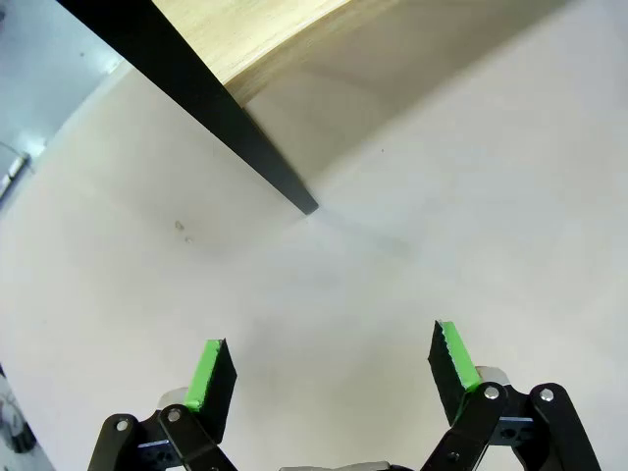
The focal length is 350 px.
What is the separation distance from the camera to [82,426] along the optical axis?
0.819ft

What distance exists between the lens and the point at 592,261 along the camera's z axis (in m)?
0.207

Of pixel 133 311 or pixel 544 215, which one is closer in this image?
pixel 544 215

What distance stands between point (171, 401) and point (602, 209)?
0.291 m

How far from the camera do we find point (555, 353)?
20.6 cm

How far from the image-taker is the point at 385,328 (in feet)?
0.750

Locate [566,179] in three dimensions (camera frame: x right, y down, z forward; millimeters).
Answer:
(178, -53, 210)

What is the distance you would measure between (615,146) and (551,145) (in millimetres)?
70

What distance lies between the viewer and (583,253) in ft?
0.686

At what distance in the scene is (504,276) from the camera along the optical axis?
21.9 centimetres

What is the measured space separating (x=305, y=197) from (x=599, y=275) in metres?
0.221

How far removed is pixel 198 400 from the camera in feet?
0.313

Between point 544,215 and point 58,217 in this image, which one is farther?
point 58,217

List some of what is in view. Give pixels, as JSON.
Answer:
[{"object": "shelf leg", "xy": [236, 127]}]

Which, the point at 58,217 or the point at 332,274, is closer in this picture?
the point at 332,274

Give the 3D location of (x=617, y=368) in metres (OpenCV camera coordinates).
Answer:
(0.229, 0.090, 0.194)

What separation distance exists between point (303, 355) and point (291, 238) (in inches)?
3.16

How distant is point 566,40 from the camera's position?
0.217 m
